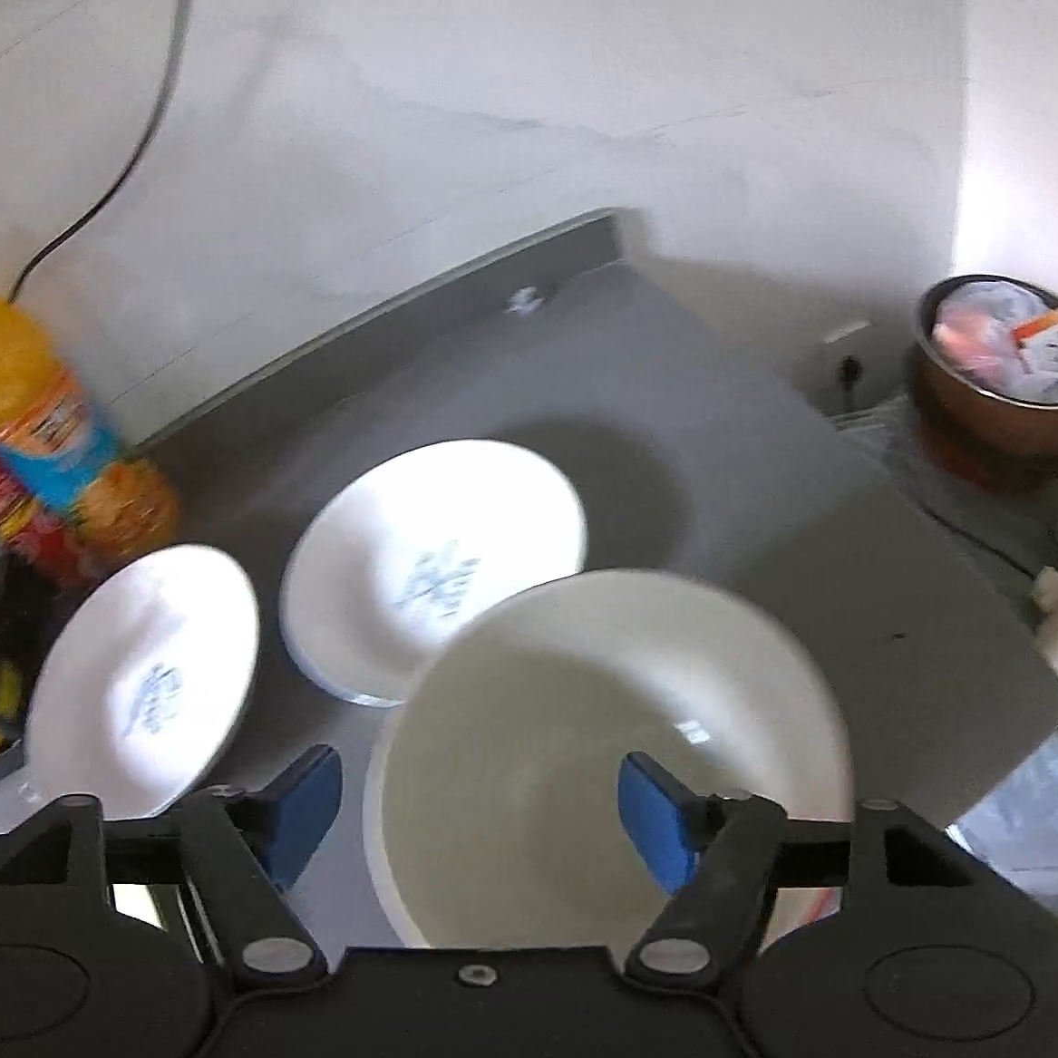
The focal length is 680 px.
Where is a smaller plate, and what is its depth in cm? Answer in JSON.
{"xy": [437, 567], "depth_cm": 38.6}
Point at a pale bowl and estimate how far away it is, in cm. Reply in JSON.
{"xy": [609, 735], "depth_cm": 25.9}
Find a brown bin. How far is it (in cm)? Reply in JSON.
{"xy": [1008, 382], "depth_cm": 47.6}
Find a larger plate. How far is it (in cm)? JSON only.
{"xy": [147, 672], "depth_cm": 41.8}
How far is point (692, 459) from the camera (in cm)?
38.5
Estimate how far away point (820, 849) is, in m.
0.080
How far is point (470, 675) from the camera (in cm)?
23.9
